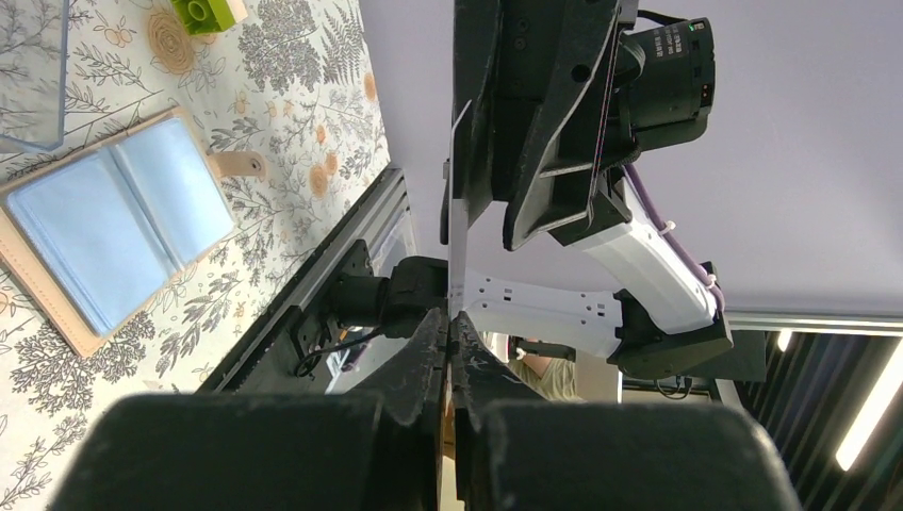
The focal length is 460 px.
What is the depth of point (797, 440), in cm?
332.6
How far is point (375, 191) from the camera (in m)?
0.704
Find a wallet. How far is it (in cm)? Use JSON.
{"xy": [107, 240], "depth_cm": 27.6}
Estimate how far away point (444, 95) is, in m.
0.713
